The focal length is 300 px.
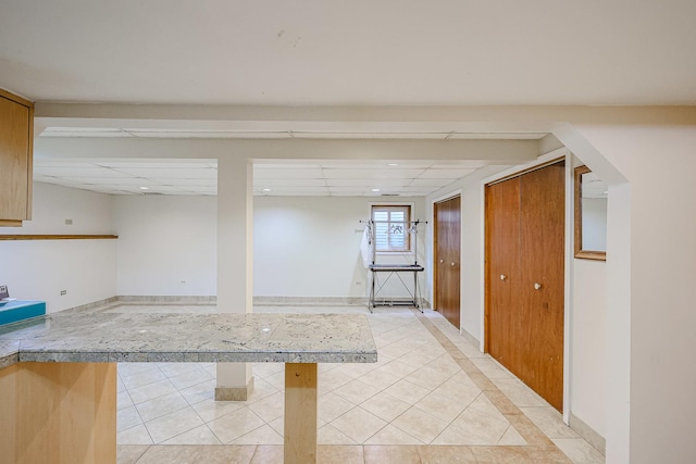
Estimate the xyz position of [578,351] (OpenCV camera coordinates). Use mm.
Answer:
(1720, 895, 2252)

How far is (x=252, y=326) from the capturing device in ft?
5.39

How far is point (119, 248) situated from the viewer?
20.6ft

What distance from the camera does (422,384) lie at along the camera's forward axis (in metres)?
3.01

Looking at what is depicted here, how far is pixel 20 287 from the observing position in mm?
4434

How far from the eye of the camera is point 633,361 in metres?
1.64

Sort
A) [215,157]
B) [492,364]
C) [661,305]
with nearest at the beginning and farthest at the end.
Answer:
1. [661,305]
2. [215,157]
3. [492,364]

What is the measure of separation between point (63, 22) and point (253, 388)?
290 centimetres

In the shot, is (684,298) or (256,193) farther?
(256,193)

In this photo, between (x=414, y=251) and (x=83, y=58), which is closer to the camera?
(x=83, y=58)

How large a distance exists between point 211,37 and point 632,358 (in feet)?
8.46

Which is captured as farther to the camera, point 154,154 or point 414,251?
point 414,251

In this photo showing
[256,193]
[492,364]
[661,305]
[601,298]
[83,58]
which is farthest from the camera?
[256,193]

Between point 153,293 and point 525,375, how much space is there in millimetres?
6674

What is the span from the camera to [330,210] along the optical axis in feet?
20.9

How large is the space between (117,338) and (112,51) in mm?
1272

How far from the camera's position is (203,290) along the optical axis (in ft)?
20.6

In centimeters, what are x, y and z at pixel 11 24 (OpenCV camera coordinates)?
(-123, -76, 110)

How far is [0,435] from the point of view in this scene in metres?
1.21

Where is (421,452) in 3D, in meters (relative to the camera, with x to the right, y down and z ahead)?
(0.50, 1.51, 2.06)

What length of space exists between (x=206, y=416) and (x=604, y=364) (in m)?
2.98

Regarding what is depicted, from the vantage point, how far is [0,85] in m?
1.58

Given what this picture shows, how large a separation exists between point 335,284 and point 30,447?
17.0 feet
